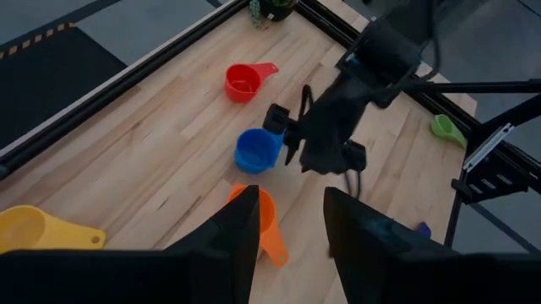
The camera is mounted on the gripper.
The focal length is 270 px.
Question: How far apart sideways are the gripper tips and the yellow measuring cup at pixel (32, 230), and in what direction? Measure in centimeters.
Answer: 33.8 centimeters to the left

Question: I need to center on the blue cup at pixel (258, 143). Shift left or right?
Answer: left

Question: how far is the orange cup at pixel (271, 241) off the gripper centerline, left or right? Measure in centimeters.
Answer: 1.2 centimeters to the left

Question: Can you tell how far the yellow measuring cup at pixel (32, 230) is from the camera? Measure in centimeters.
Answer: roughly 36.9 centimeters

